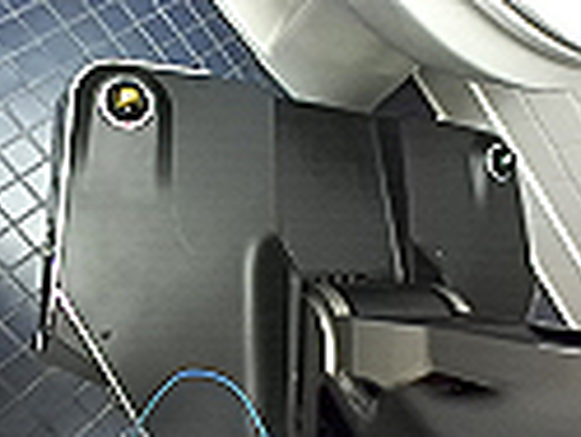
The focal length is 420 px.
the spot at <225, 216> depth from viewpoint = 44.7 cm.
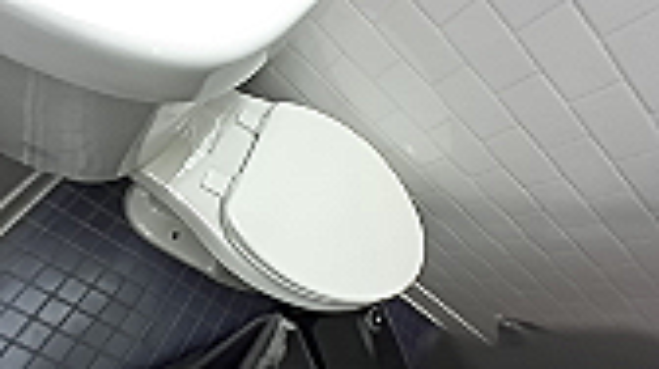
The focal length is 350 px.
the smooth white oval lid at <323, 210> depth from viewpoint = 66.4 cm.
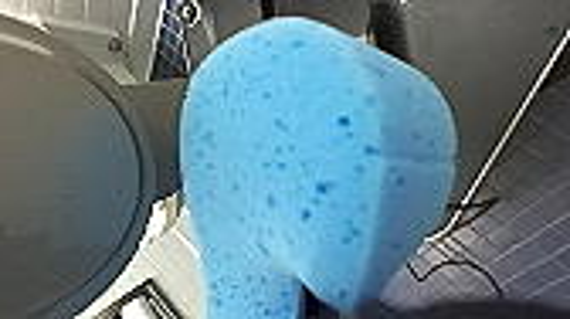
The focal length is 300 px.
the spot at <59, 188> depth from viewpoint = 11.3 cm.
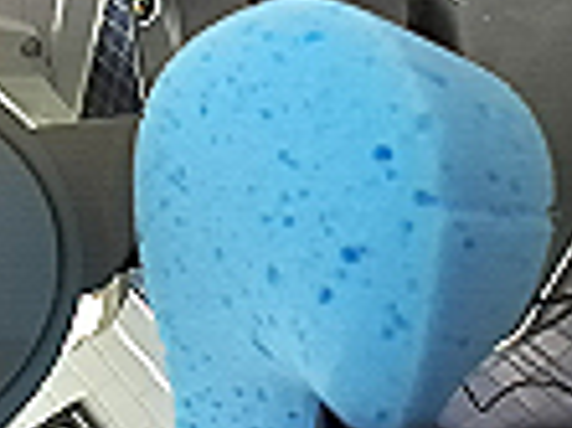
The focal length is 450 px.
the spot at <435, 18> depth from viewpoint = 42.6 cm.
